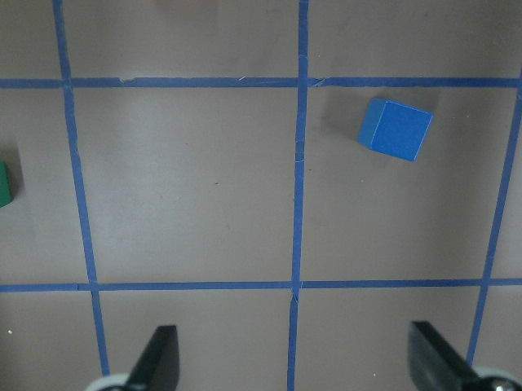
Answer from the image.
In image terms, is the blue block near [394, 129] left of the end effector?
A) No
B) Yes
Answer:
A) No
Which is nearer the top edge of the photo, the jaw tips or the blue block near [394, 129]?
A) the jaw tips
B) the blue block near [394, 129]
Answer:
B) the blue block near [394, 129]
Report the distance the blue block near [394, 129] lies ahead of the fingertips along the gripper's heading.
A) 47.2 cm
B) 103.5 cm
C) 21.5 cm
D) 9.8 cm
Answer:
C) 21.5 cm
